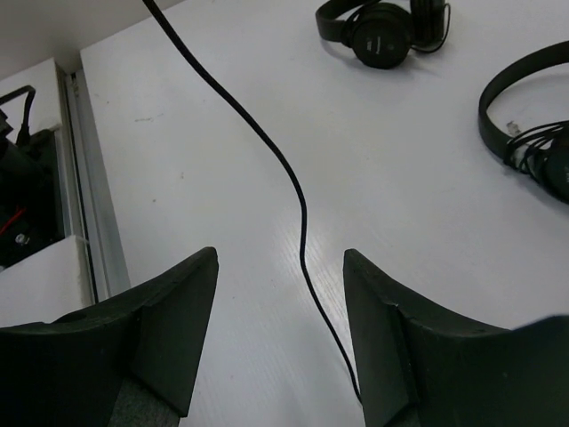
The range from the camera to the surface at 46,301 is 32.8 centimeters.
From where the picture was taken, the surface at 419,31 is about 38.0 centimeters away.
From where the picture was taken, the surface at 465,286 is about 26.2 centimeters away.
